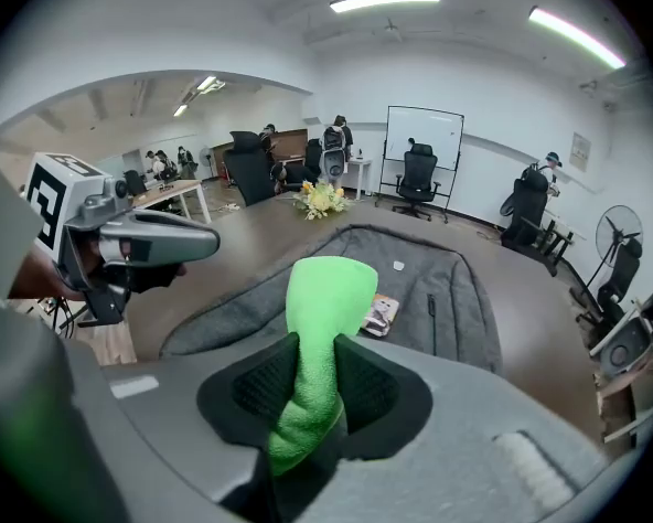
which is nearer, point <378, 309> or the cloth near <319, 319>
cloth near <319, 319>

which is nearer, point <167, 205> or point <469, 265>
point <469, 265>

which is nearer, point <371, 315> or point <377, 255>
point <371, 315>

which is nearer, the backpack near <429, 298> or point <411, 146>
backpack near <429, 298>

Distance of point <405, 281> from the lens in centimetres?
27.4

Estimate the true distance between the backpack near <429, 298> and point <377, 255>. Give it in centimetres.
13.3

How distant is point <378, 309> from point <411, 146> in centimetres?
299.3

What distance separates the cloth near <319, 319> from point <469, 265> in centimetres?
30.8

